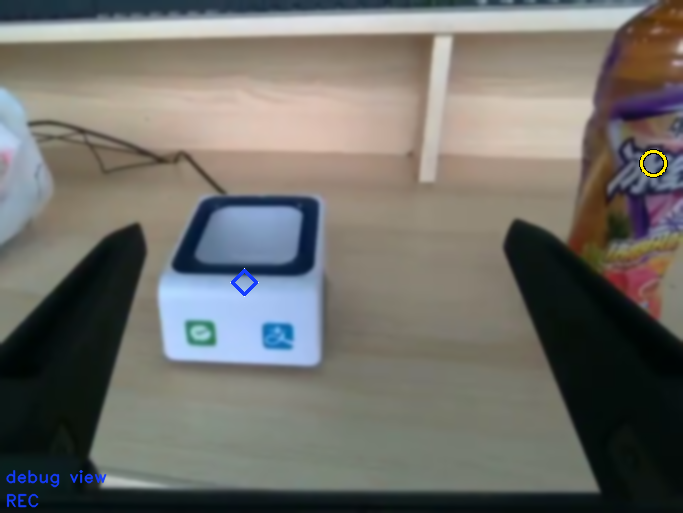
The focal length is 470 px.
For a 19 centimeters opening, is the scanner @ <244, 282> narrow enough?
Yep
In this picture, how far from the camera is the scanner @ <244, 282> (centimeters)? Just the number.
26.6
